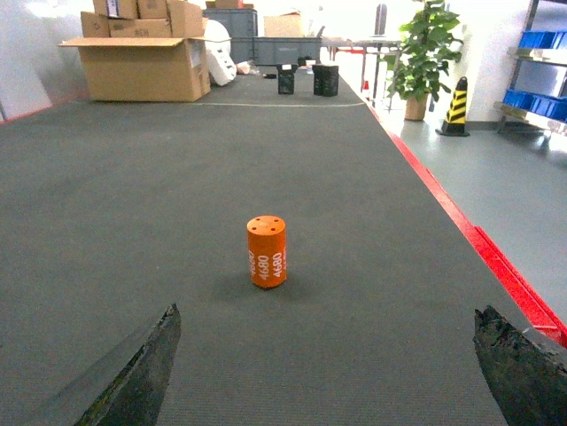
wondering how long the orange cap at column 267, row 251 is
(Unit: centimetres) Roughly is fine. 9
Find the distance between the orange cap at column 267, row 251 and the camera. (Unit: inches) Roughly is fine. 16
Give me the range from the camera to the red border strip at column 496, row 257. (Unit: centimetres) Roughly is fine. 48
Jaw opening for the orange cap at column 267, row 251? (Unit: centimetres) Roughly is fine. 4
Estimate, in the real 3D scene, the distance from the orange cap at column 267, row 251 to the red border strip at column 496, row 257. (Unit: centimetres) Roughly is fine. 32
